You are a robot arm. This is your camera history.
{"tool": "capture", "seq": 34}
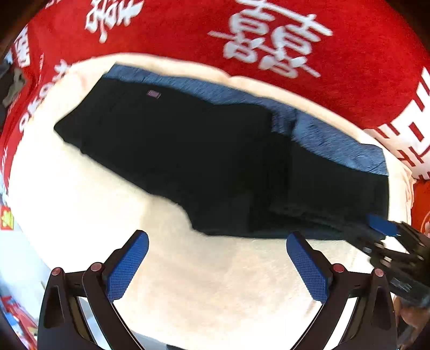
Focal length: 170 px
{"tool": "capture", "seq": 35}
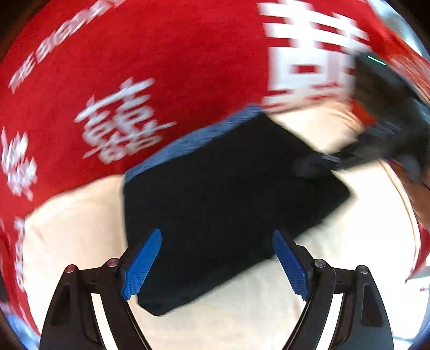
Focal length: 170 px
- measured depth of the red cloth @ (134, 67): 17.7 centimeters
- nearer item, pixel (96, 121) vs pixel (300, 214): Pixel (300, 214)
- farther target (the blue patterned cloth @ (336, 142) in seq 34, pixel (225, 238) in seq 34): The blue patterned cloth @ (336, 142) in seq 34
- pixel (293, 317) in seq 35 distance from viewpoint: 14.7 centimeters
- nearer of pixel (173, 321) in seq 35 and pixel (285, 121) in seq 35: Pixel (173, 321) in seq 35
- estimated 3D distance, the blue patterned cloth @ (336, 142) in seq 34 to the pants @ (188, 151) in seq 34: 22.6 centimeters
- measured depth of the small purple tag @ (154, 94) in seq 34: 21.4 centimeters
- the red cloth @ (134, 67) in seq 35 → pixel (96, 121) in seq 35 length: 11.3 centimeters
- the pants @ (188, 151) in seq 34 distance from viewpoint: 19.7 centimeters
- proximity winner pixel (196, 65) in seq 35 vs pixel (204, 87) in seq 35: Pixel (196, 65) in seq 35
